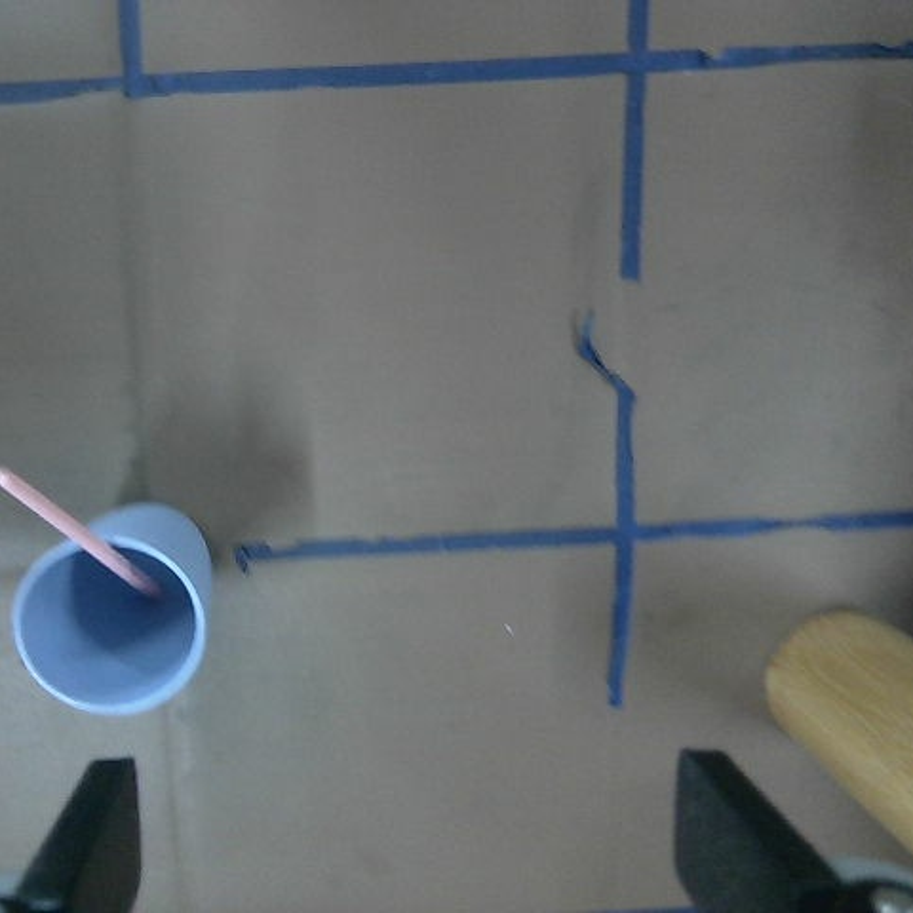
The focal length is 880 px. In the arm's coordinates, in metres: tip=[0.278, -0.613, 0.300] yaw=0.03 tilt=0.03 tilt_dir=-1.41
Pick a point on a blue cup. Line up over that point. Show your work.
Blue cup: at (111, 647)
Where the gripper would land: (359, 495)
Error right in the picture ≈ -0.121 m
Error up in the picture ≈ -0.062 m
Picture right, in the arm's axes = (cos(yaw), sin(yaw)) = (cos(0.03), sin(0.03)) = (1.000, 0.030)
Picture up, in the arm's axes = (-sin(yaw), cos(yaw)) = (-0.030, 1.000)
Move = error right × picture right + error up × picture up = -0.121 × (1.000, 0.030) + (-0.062) × (-0.030, 1.000) = (-0.119, -0.066) m
New position = tip + move = (0.278, -0.613) + (-0.119, -0.066) = (0.159, -0.679) m
Distance to move = √((-0.119)² + (-0.066)²) = 0.136 m
Lined up already (within 0.02 m)? 0.136 ≥ 0.02, so no
